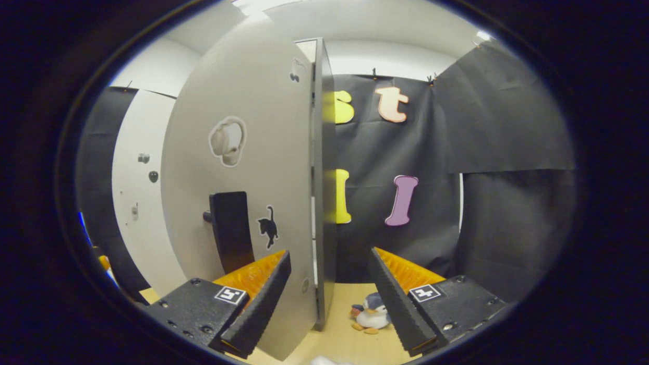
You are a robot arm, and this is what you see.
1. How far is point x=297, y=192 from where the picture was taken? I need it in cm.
24.5 centimeters
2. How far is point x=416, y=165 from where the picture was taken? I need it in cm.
69.5 centimeters
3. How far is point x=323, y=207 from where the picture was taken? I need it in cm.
28.3 centimeters
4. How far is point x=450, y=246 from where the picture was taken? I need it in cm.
61.1 centimeters
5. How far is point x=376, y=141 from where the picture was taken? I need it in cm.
74.3 centimeters
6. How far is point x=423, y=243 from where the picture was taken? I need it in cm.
67.6 centimeters
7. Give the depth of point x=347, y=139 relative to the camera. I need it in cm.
77.0 centimeters
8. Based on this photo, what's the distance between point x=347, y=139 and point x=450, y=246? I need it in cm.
82.0 centimeters
